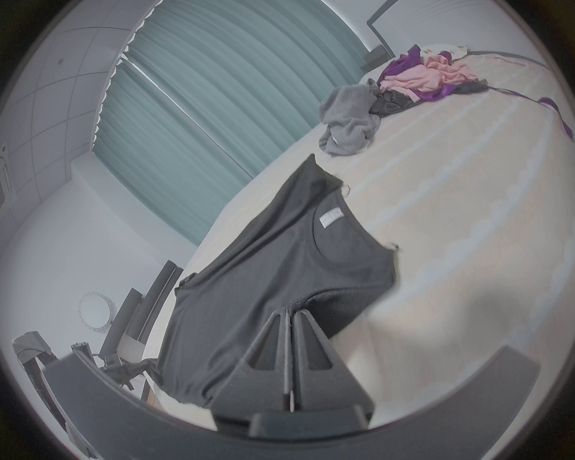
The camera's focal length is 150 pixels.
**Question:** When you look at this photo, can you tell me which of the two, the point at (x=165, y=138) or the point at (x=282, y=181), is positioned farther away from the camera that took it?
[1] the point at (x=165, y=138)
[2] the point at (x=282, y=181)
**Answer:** 1

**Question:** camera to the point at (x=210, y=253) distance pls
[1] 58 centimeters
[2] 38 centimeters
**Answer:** 1

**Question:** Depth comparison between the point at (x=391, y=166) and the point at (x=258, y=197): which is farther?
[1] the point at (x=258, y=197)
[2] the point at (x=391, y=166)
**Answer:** 1

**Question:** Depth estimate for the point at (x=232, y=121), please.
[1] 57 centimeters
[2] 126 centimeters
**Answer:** 2

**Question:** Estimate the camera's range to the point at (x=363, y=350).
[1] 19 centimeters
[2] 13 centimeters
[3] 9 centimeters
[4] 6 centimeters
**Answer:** 3

